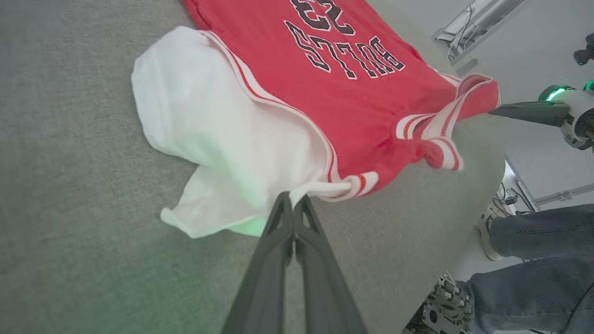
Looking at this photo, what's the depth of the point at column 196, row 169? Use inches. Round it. Roughly 6 in.
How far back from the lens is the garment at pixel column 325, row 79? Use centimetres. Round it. Roughly 22 cm.
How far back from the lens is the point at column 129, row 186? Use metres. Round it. Roughly 0.12 m.
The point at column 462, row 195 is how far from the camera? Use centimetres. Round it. Roughly 31 cm.
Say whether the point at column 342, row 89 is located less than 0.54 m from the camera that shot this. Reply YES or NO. YES.
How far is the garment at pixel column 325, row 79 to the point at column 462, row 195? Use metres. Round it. Roughly 0.25 m.
